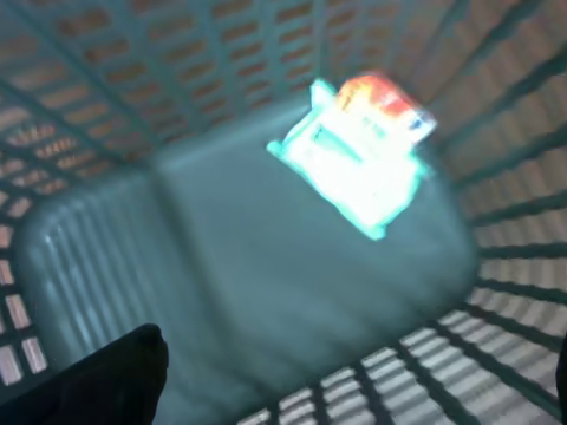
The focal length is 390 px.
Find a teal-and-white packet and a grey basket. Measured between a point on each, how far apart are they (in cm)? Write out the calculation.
Teal-and-white packet: at (353, 151), depth: about 33.5 cm
Grey basket: at (552, 236), depth: about 25.3 cm
Gap across the image: about 14.6 cm
Depth gap = 33.5 - 25.3 = 8.2 cm
Straight-line distance = sqrt(gap across the image^2 + depth gap^2) = sqrt(14.6^2 + 8.2^2) = 16.7 cm
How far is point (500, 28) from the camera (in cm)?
22.3
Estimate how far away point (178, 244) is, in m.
0.33
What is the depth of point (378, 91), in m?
0.33
